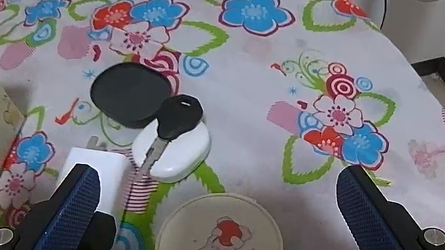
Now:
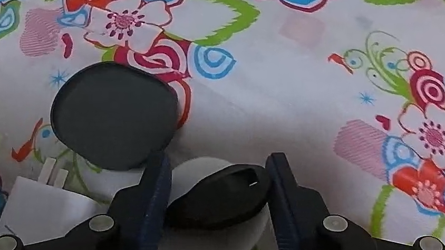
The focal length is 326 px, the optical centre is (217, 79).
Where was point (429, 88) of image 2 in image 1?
[341, 86]
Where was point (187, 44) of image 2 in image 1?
[179, 54]
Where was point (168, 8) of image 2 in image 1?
[168, 31]
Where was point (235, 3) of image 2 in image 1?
[213, 29]
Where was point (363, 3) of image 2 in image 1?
[304, 31]
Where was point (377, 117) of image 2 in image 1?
[298, 102]
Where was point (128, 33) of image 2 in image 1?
[139, 46]
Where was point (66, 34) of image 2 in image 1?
[96, 45]
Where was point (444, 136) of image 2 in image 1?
[347, 115]
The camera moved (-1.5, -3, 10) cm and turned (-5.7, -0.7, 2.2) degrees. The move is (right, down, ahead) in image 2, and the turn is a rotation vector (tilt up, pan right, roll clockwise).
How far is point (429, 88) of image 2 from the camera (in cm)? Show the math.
In image 1: (341, 86)
Lens distortion: too large to triangulate
Estimated depth ≈ 15.9 cm
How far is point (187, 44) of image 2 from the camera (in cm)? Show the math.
In image 1: (179, 54)
Lens distortion: small
Corrected for the turn = (179, 54) rotated by (5.7, 0.7, -2.2) degrees = (181, 23)
Shift in y = 23 - 44 = -21 px
Pixels from centre = 23 - 79 = -56 px
Depth = (focal length * move down - pixels from centre * move ahead) / shift = (326 * (-3) - (-56) * 10) / (-21) = (-978 - (-560)) / (-21) = -418 / (-21) = 19.9 cm
